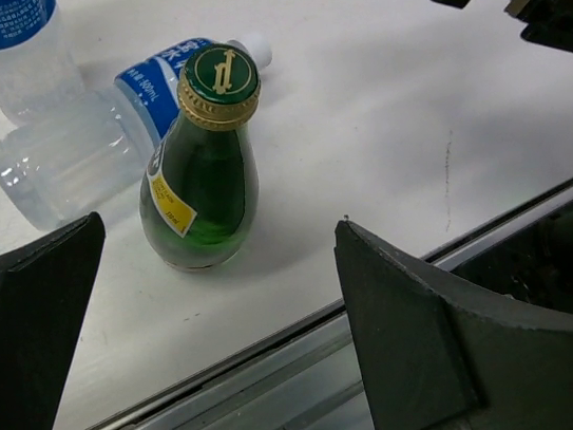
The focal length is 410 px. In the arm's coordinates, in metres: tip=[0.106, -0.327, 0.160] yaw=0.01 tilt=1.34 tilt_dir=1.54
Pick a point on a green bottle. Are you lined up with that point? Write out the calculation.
Green bottle: pixel (198, 198)
Where the gripper would land if it went straight down: (184, 300)
Error right in the picture ≈ -0.005 m, ignoring height (the point only appears right of the landing spot because of the viewpoint)
Error up in the picture ≈ 0.024 m
Picture right, in the arm's axes = (cos(yaw), sin(yaw)) = (cos(0.01), sin(0.01)) = (1.000, 0.010)
Picture up, in the arm's axes = (-sin(yaw), cos(yaw)) = (-0.010, 1.000)
Move = error right · picture right + error up · picture up = -0.005 · (1.000, 0.010) + 0.024 · (-0.010, 1.000) = (-0.005, 0.024) m
Target = tip + move = (0.106, -0.327) + (-0.005, 0.024) = (0.101, -0.303) m
Distance to move = √((-0.005)² + 0.024²) = 0.025 m
Lined up (within 0.02 m)? 0.025 ≥ 0.02, so no
